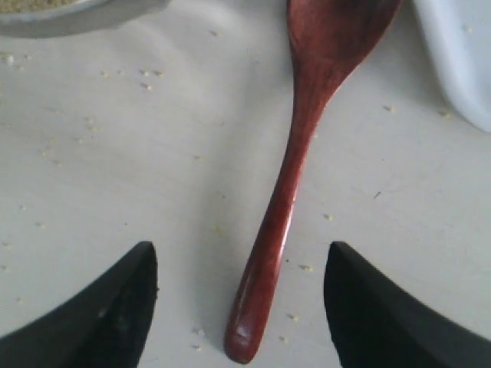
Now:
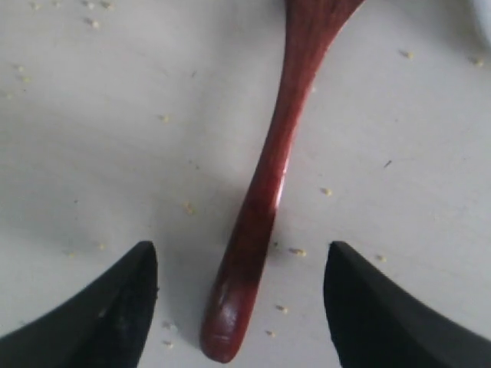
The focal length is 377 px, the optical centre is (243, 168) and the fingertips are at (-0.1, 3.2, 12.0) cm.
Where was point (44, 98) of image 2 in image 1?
[107, 143]
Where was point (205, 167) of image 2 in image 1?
[230, 196]
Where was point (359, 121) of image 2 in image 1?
[353, 160]
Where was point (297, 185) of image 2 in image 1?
[304, 212]
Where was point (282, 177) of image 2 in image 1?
[292, 204]
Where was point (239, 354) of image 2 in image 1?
[257, 356]
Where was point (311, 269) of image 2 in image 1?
[317, 282]
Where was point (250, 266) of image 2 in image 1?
[266, 277]
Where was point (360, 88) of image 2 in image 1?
[353, 135]
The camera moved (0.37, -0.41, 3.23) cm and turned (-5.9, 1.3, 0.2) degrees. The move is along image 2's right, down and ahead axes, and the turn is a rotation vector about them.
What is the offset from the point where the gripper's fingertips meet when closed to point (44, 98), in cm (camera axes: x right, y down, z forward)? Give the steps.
In image 1: (107, 143)
Lens distortion: small
Without the rotation = (107, 143) rotated by (5.9, -1.3, -0.2) degrees = (95, 104)
Parallax in x = 95 - 44 = 51 px
Pixels from centre = 95 - 243 = -148 px
Depth = (focal length · move right - pixels from centre · move ahead) / parallax = (377 · 0.37 - (-148) · 3.23) / 51 = (139.49 - (-478.04)) / 51 = 617.53 / 51 = 12.1 cm
Right of the camera = (x - centre x) · depth / focal length = (44 - 243) · 12.1 / 377 = -6.4 cm
Down from the camera = (y - centre y) · depth / focal length = (98 - 168) · 12.1 / 377 = -2.2 cm
From the fingertips = (right, down, depth) - fingertips = (-6.4, -2.2, 12.1) - (-0.1, 3.2, 12.0) = (-6.3, -5.4, 0.1) cm
Between the fingers? no
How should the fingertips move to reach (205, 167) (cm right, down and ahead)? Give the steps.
In image 1: (230, 196)
Lens distortion: small
Without the rotation = (230, 196) rotated by (5.9, -1.3, -0.2) degrees = (221, 157)
Parallax in x = 221 - 205 = 16 px
Pixels from centre = 221 - 243 = -22 px
Depth = (focal length · move right - pixels from centre · move ahead) / parallax = (377 · 0.37 - (-22) · 3.23) / 16 = (139.49 - (-71.06)) / 16 = 210.55 / 16 = 13.2 cm
Right of the camera = (x - centre x) · depth / focal length = (205 - 243) · 13.2 / 377 = -1.3 cm
Down from the camera = (y - centre y) · depth / focal length = (167 - 168) · 13.2 / 377 = 0.0 cm
From the fingertips = (right, down, depth) - fingertips = (-1.3, 0.0, 13.2) - (-0.1, 3.2, 12.0) = (-1.2, -3.2, 1.2) cm
Between the fingers? no
